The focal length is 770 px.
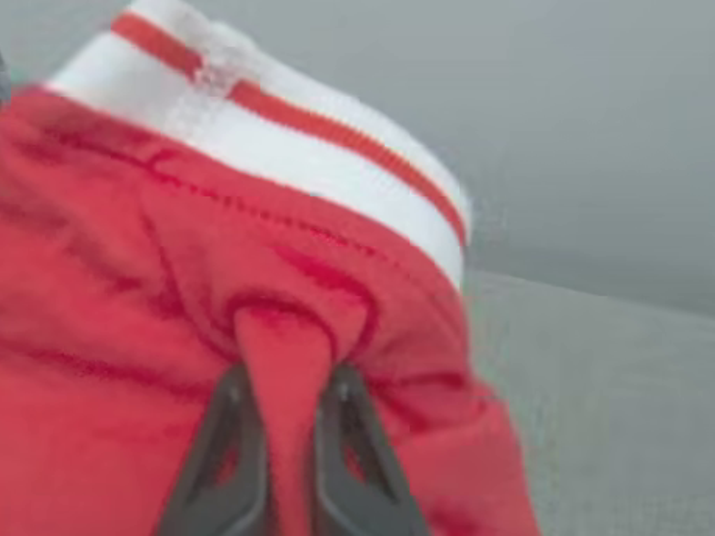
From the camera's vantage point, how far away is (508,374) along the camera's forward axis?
1.219 ft

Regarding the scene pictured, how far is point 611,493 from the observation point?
1.082 ft

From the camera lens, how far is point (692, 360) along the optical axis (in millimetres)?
375

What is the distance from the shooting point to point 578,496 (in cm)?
32.9
